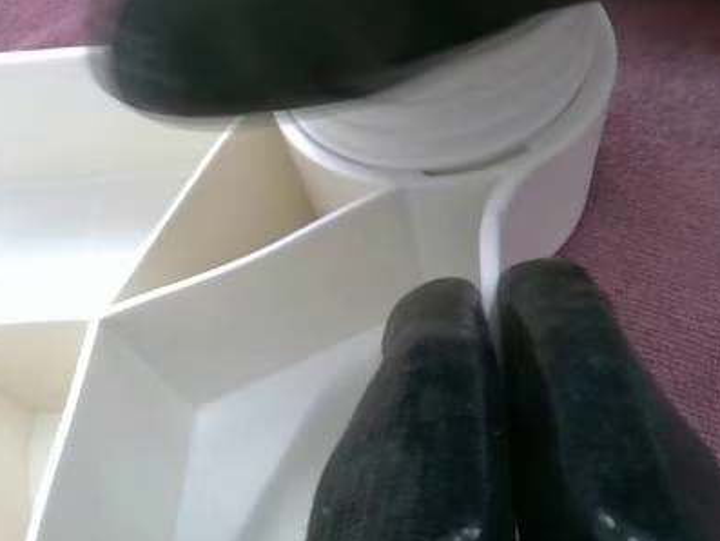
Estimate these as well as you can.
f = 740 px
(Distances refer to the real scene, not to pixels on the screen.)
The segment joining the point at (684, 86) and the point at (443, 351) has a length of 140 mm.
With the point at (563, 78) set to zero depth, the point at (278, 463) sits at 28 mm.
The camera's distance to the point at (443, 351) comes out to 71 mm.
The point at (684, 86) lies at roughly 177 mm from the camera.
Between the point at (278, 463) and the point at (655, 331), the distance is 80 mm.
